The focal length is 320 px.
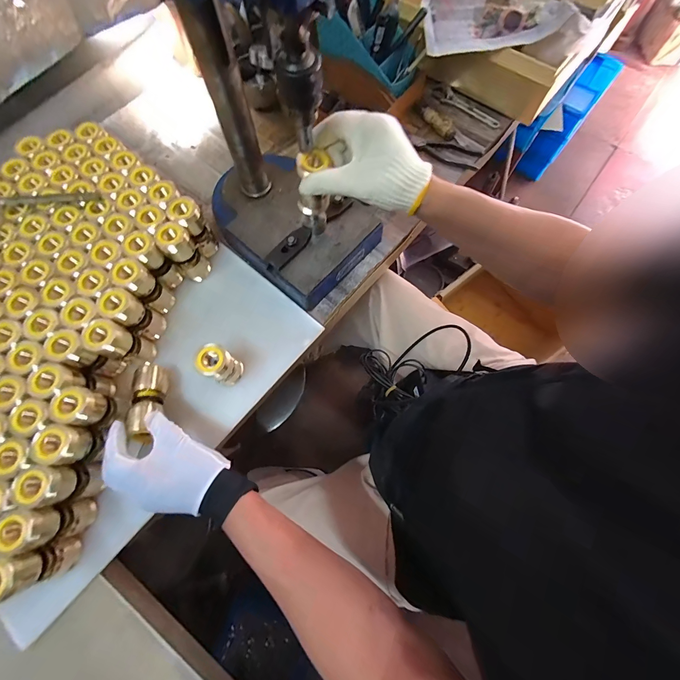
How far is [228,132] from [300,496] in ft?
1.891

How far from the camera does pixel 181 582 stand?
2.977ft

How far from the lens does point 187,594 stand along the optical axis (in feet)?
2.951

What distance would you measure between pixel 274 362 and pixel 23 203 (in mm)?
398

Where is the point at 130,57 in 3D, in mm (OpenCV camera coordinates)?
(-395, -531, 598)

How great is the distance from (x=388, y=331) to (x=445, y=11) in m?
0.541

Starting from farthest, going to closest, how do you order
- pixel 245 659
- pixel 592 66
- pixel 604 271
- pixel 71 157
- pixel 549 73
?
pixel 592 66, pixel 245 659, pixel 549 73, pixel 71 157, pixel 604 271

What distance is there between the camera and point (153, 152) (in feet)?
1.926

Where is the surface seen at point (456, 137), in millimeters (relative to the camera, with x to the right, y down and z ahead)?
(214, -371, 583)

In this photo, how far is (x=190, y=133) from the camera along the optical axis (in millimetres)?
734

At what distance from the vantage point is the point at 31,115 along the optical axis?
551 mm

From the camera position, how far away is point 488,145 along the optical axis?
0.588 meters

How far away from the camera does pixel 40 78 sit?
535 mm

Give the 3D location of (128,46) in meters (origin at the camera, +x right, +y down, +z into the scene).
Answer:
(-0.387, -0.536, 0.581)

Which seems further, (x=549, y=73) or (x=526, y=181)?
(x=526, y=181)

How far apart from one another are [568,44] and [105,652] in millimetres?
1044

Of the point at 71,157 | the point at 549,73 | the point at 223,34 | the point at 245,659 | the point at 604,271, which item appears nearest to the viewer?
the point at 223,34

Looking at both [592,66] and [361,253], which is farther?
[592,66]

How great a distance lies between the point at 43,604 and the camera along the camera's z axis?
0.364 meters

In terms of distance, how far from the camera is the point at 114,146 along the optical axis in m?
0.470

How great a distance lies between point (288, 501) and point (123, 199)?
0.535 meters

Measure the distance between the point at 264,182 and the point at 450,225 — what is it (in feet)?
0.939

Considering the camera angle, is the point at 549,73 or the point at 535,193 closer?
the point at 549,73
